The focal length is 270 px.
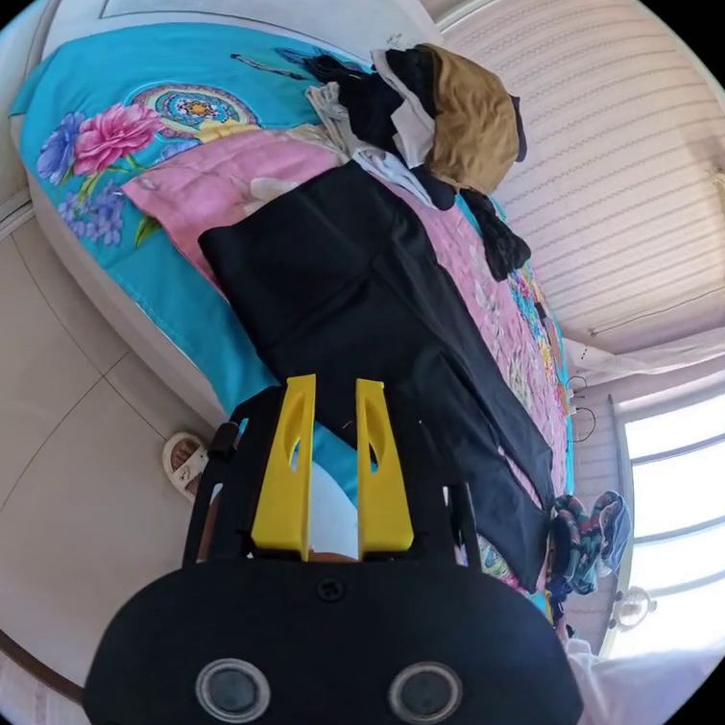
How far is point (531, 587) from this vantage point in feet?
1.805

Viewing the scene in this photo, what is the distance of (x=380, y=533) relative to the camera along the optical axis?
0.061 metres

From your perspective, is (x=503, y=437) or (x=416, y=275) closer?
(x=416, y=275)

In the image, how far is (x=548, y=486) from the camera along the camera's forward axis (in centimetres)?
71.2

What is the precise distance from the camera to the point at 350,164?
0.357 metres

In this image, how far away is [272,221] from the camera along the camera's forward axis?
0.776 ft

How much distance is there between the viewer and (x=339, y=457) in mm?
301

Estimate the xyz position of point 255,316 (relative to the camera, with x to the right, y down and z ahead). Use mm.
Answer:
(-88, -39, 211)

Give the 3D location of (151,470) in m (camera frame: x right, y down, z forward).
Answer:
(-0.529, 0.267, 0.515)

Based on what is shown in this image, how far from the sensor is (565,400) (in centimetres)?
126.3

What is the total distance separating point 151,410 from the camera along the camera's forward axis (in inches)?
21.89

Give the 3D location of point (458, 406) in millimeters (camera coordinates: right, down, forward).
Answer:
(135, 60, 364)

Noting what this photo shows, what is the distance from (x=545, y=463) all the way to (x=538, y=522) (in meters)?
0.208

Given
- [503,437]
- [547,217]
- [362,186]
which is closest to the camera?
[362,186]

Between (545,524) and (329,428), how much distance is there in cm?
87.2

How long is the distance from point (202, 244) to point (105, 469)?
656 millimetres

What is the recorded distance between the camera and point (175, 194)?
0.188 metres

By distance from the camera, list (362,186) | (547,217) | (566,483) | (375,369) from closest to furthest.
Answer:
1. (375,369)
2. (362,186)
3. (566,483)
4. (547,217)

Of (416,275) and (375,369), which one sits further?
(416,275)

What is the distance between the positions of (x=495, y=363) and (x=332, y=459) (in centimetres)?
43.8

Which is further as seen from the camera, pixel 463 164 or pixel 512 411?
pixel 512 411

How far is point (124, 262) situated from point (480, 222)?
1.074 m

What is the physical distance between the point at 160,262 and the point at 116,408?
0.554m
